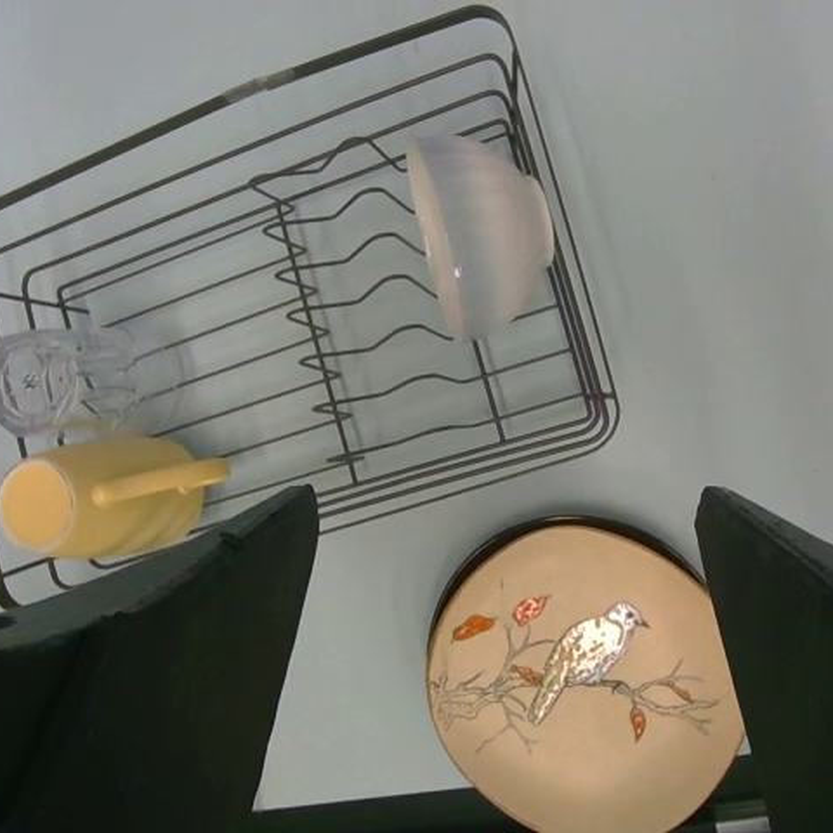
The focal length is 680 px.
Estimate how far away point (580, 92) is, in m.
0.458
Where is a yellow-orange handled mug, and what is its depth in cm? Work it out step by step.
Pixel: (115, 495)
Edges: (110, 438), (118, 554)
Apparent span = √((118 - 110)² + (554 - 438)²) = 116 px
Real span ≈ 7.5 cm
Depth = focal length · real span / apparent span = 680 · 7.5 / 116 = 44.0 cm
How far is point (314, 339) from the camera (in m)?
0.486
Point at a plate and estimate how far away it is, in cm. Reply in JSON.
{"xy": [582, 689], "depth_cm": 44.9}
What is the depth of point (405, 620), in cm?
48.6
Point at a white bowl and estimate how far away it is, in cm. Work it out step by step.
Pixel: (486, 224)
Edges: (463, 138), (509, 321)
Apparent span = √((509 - 463)² + (321 - 138)²) = 189 px
Real span ≈ 10.1 cm
Depth = focal length · real span / apparent span = 680 · 10.1 / 189 = 36.3 cm
